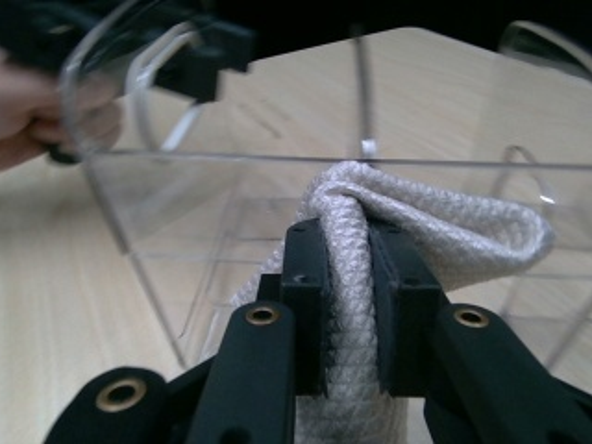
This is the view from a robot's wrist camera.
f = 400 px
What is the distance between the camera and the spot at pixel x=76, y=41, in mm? Around 180 millimetres.
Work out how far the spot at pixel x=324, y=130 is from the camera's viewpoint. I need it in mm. Looks like 374 millimetres.
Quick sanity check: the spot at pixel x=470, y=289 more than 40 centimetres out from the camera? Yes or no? No
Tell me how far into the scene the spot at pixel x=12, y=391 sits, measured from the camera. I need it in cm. Looks like 19.3 centimetres.
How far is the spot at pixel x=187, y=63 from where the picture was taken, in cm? The depth is 18.5 centimetres.
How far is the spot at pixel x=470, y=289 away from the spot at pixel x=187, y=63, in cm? approx 19.0 centimetres
